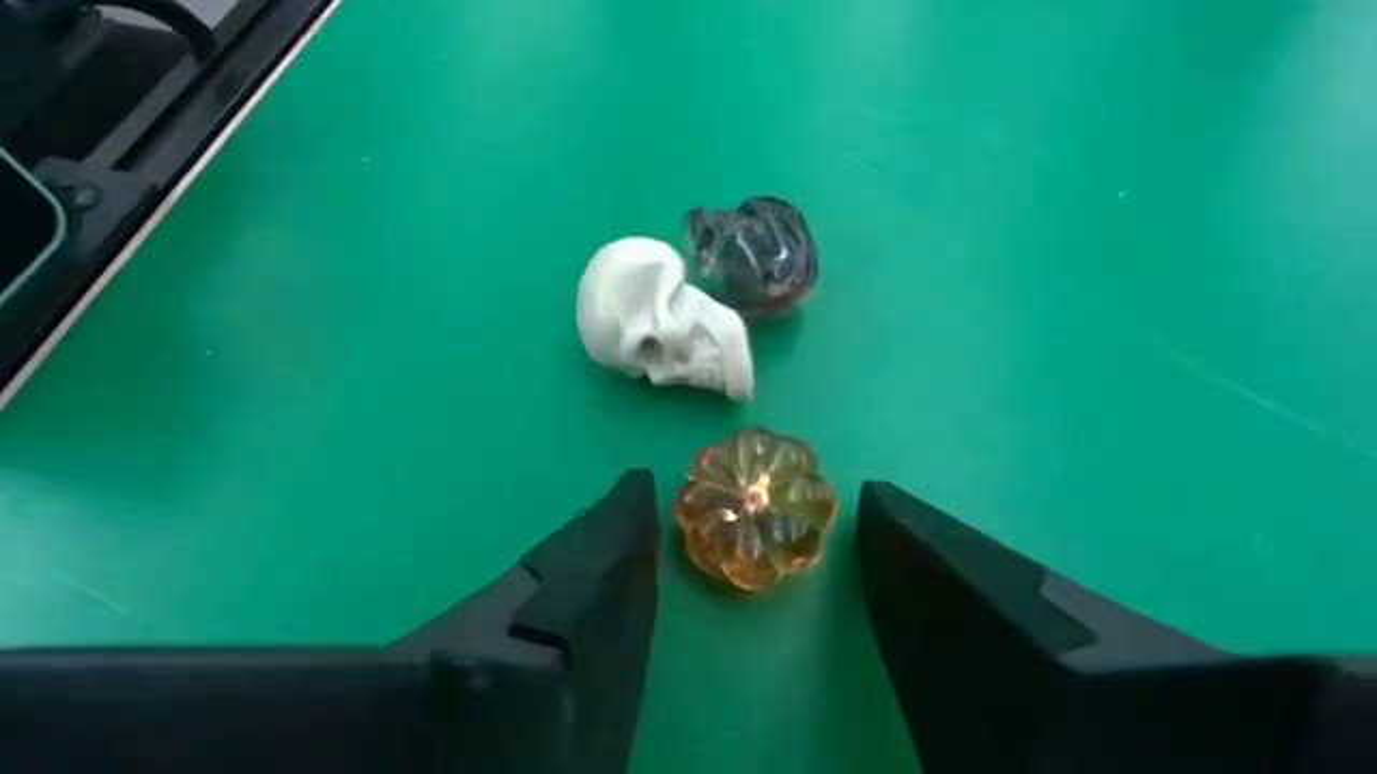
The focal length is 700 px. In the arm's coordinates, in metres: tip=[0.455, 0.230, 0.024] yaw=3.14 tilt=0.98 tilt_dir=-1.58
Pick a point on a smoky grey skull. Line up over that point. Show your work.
Smoky grey skull: pixel (751, 246)
Spot straight below the gripper: (764, 509)
Error right in the picture ≈ -0.001 m
Error up in the picture ≈ 0.038 m
Picture right, in the arm's axes = (cos(yaw), sin(yaw)) = (cos(3.14), sin(3.14)) = (-1.000, 0.002)
Picture up, in the arm's axes = (-sin(yaw), cos(yaw)) = (-0.002, -1.000)
Move = error right * picture right + error up * picture up = -0.001 * (-1.000, 0.002) + 0.038 * (-0.002, -1.000) = (0.001, -0.038) m
Goal = tip + move = (0.455, 0.230) + (0.001, -0.038) = (0.456, 0.192) m
Length of the move = sqrt(0.001^2 + (-0.038)^2) = 0.038 m
Lined up before the move (within 0.02 m)? 0.038 >= 0.02, so no
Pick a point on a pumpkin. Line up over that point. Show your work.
Pumpkin: pixel (756, 510)
Spot straight below the gripper: (764, 509)
Error right in the picture ≈ -0.002 m
Error up in the picture ≈ -0.003 m
Picture right, in the arm's axes = (cos(yaw), sin(yaw)) = (cos(3.14), sin(3.14)) = (-1.000, 0.002)
Picture up, in the arm's axes = (-sin(yaw), cos(yaw)) = (-0.002, -1.000)
Move = error right * picture right + error up * picture up = -0.002 * (-1.000, 0.002) + (-0.003) * (-0.002, -1.000) = (0.002, 0.003) m
Goal = tip + move = (0.455, 0.230) + (0.002, 0.003) = (0.457, 0.233) m
Length of the move = sqrt(0.002^2 + 0.003^2) = 0.004 m
Lined up before the move (within 0.02 m)? 0.004 < 0.02, so yes
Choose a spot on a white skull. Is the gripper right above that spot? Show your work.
White skull: pixel (655, 319)
Spot straight below the gripper: (764, 509)
Error right in the picture ≈ -0.017 m
Error up in the picture ≈ 0.025 m
Picture right, in the arm's axes = (cos(yaw), sin(yaw)) = (cos(3.14), sin(3.14)) = (-1.000, 0.002)
Picture up, in the arm's axes = (-sin(yaw), cos(yaw)) = (-0.002, -1.000)
Move = error right * picture right + error up * picture up = -0.017 * (-1.000, 0.002) + 0.025 * (-0.002, -1.000) = (0.017, -0.025) m
Goal = tip + move = (0.455, 0.230) + (0.017, -0.025) = (0.472, 0.205) m
Length of the move = sqrt(0.017^2 + (-0.025)^2) = 0.030 m
Lined up (within 0.02 m)? 0.030 >= 0.02, so no
